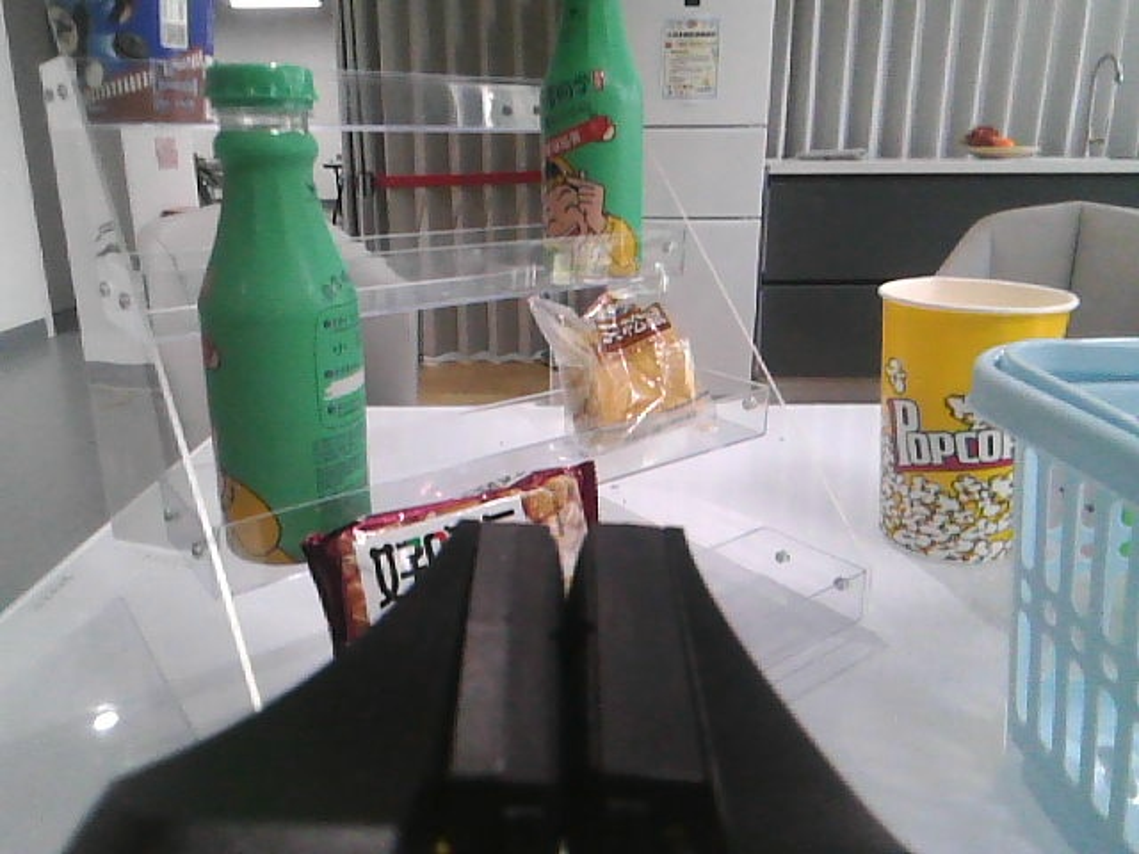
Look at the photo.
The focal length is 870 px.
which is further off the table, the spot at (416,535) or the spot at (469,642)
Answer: spot at (469,642)
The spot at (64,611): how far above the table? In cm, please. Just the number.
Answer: 0.0
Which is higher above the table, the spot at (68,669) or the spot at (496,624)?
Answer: spot at (496,624)
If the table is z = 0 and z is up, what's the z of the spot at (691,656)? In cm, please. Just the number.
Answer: 23.1
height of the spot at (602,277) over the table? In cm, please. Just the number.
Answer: 19.6
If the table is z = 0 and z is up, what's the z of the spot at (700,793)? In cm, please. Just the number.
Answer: 23.0
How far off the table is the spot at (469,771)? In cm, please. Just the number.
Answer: 23.0
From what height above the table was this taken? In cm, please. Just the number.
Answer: 28.0
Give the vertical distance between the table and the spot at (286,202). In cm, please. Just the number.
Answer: 25.5
